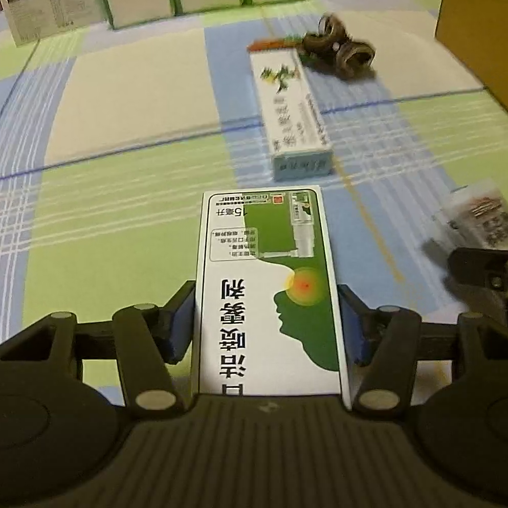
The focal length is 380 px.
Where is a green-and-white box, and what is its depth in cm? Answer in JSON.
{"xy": [268, 334], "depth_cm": 13.0}
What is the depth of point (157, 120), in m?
0.292
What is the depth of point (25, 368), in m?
0.061
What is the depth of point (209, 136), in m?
0.280
